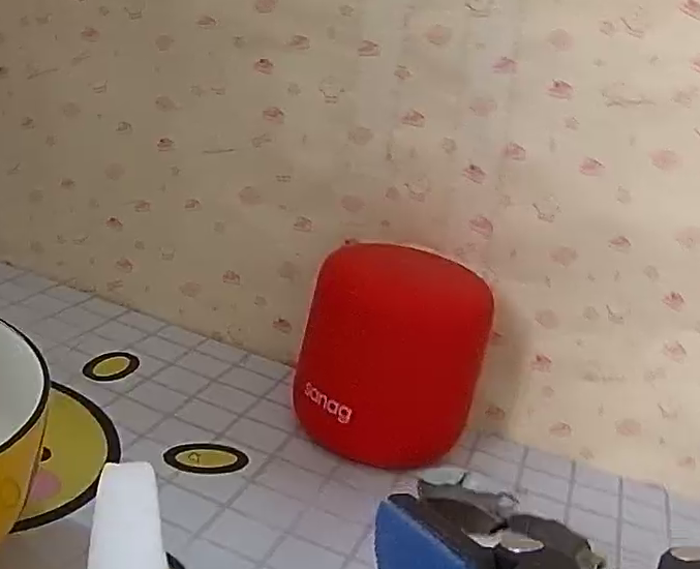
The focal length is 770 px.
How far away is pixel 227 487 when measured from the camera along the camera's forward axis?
11.21 inches

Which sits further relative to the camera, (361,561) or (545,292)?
(545,292)

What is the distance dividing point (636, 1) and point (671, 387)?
0.169 m

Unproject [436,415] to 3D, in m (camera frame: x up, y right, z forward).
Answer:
(-0.052, 0.036, 0.312)

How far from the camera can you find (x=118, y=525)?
0.162 m

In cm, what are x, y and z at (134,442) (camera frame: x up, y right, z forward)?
(-6.4, -8.5, 29.8)

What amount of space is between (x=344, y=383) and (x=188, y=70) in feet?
0.577

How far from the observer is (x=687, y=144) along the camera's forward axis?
0.303 metres

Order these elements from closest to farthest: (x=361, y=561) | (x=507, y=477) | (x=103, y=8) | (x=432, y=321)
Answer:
(x=361, y=561) → (x=432, y=321) → (x=507, y=477) → (x=103, y=8)

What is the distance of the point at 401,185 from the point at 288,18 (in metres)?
0.093

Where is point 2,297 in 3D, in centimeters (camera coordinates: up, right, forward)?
(-0.6, -19.1, 39.7)

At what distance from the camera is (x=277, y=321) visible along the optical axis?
15.47 inches

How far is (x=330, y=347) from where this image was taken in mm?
313

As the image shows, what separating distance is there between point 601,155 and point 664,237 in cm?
4.4

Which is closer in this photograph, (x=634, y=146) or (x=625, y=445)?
(x=634, y=146)

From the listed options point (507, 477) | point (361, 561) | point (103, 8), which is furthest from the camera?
point (103, 8)

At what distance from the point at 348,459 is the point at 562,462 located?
0.111 metres

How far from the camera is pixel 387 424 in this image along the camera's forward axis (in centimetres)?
30.7

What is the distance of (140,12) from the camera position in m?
0.365

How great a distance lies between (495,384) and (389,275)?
0.091 metres

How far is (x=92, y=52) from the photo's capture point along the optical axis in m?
0.381

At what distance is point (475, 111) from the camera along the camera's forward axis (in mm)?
332
